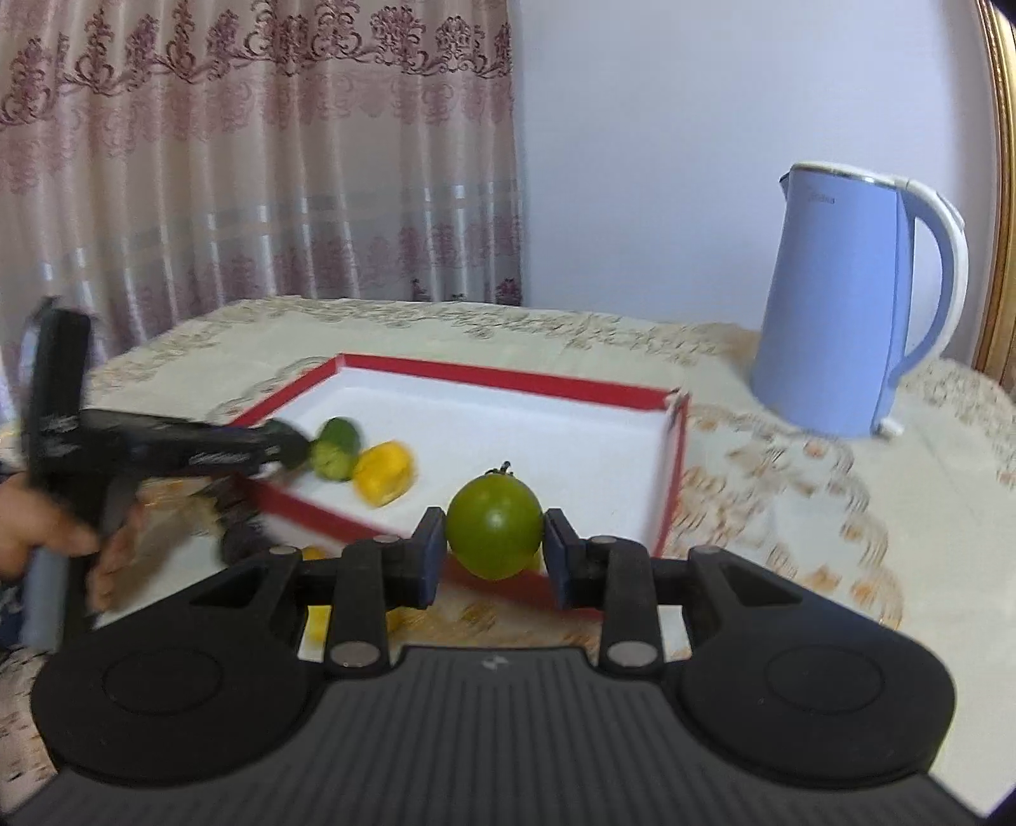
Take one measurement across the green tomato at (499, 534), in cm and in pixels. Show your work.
Physical size ≈ 3.1 cm
Edges: (468, 482), (521, 571)
Size in the image = √((521 − 468)² + (571 − 482)²) = 104 px
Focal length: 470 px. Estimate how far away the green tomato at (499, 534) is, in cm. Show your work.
Distance from the camera = focal length × physical size ÷ size in the image = 470 × 3.1 ÷ 104 = 14.0 cm
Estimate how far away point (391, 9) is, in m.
0.867
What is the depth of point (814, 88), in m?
0.615
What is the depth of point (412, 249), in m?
1.216
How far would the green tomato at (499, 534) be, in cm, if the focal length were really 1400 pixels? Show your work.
Distance from the camera = focal length × physical size ÷ size in the image = 1400 × 3.1 ÷ 104 = 41.7 cm
